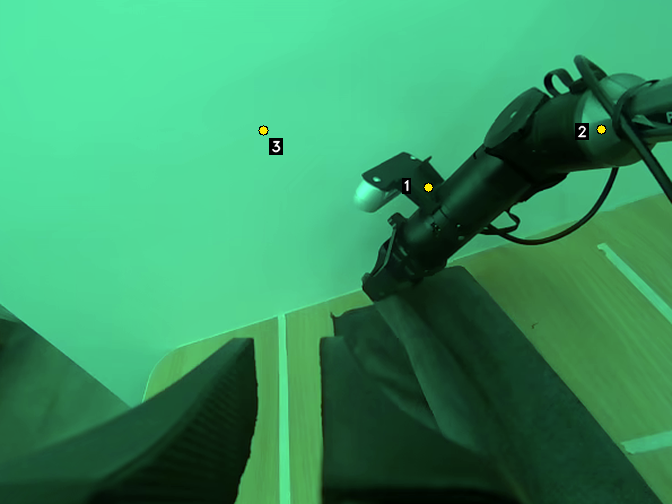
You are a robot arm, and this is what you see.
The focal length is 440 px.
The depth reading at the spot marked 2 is 299 millimeters.
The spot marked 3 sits 486 millimeters from the camera.
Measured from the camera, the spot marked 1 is 422 millimeters away.
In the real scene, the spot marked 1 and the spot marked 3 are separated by 195 millimeters, point to point.
